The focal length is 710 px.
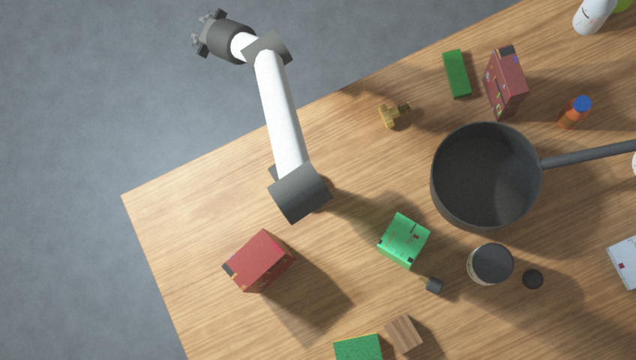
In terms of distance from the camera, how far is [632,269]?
1327 mm

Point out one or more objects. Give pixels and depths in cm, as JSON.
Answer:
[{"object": "block", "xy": [457, 74], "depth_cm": 142.9}, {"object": "pot", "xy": [496, 174], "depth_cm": 140.5}, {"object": "can", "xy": [490, 264], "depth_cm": 127.4}, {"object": "ball", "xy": [532, 279], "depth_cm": 132.9}]

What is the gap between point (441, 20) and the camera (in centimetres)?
221.1

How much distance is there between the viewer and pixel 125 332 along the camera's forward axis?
84.57 inches

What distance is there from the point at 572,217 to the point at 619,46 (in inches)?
14.22

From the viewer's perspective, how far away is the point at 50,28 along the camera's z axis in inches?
92.46

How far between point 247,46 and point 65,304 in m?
1.357

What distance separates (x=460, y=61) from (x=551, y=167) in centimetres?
29.4

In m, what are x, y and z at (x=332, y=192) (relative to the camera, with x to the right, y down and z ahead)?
(0.030, 0.025, 1.438)

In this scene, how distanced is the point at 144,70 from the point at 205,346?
3.798ft

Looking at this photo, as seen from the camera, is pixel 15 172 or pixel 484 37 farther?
pixel 15 172

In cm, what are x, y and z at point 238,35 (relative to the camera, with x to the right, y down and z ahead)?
(-13.5, -24.3, 120.0)

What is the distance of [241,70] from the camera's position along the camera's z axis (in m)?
2.253

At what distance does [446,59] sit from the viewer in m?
1.436

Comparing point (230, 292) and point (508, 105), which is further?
point (230, 292)

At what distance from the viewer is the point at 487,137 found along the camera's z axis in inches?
55.65

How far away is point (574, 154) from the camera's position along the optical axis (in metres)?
1.277

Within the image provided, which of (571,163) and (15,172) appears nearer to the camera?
(571,163)
